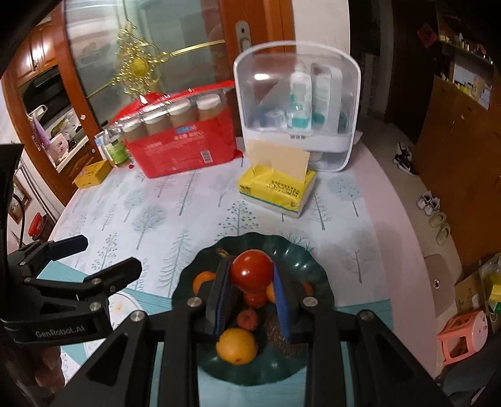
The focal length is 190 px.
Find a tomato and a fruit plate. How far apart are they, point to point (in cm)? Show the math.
Tomato: pixel (253, 266), depth ≈ 10.6 cm
Fruit plate: pixel (270, 366), depth ≈ 19.4 cm
Gap in the image plane ≈ 17.2 cm
Depth gap = 19.4 - 10.6 = 8.8 cm
Total distance = √(gap in the image plane² + depth gap²) = √(17.2² + 8.8²) = 19.3 cm
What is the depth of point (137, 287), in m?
0.299
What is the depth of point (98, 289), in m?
0.080
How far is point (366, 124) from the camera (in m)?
2.012
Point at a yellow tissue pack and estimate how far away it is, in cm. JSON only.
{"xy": [265, 185], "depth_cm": 34.8}
